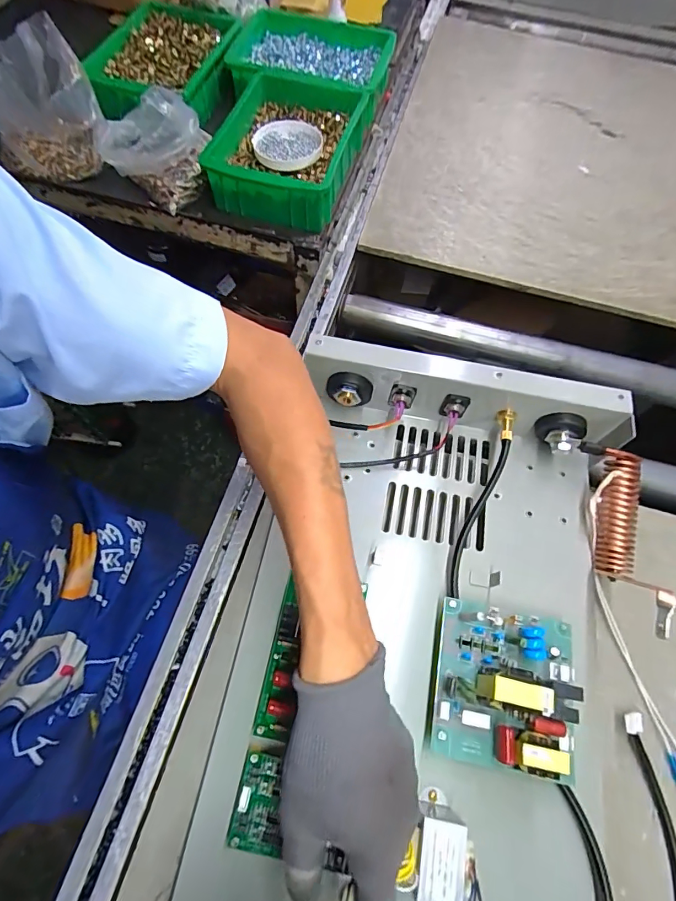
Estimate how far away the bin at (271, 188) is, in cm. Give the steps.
Edge pixels: (312, 83), (270, 226)
Physical size ≈ 22.2 cm
Size in the image = √((312 - 270)² + (226 - 83)²) = 149 px
Focal length ≈ 440 px
Distance from the camera = focal length × physical size / size in the image = 440 × 22.2 / 149 = 65.6 cm
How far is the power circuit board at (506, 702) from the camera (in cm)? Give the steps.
Edge pixels: (484, 605), (485, 766)
Physical size ≈ 13.3 cm
Size in the image = √((485 - 484)² + (766 - 605)²) = 161 px
Distance from the camera = focal length × physical size / size in the image = 440 × 13.3 / 161 = 36.3 cm
